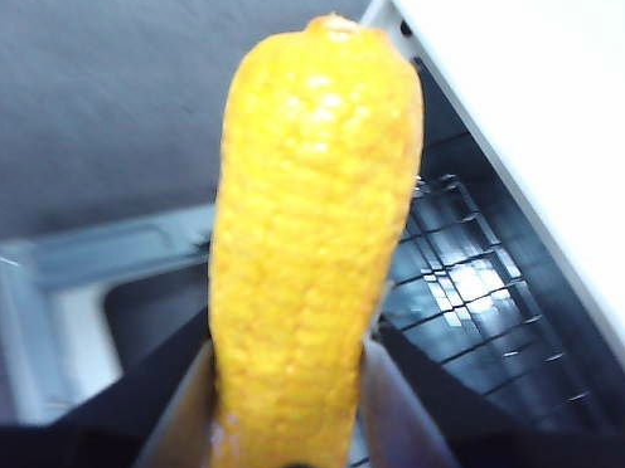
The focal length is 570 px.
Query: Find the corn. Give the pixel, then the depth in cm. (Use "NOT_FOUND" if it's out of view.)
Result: (311, 277), 10.1 cm
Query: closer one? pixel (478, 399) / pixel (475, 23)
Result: Pixel (478, 399).
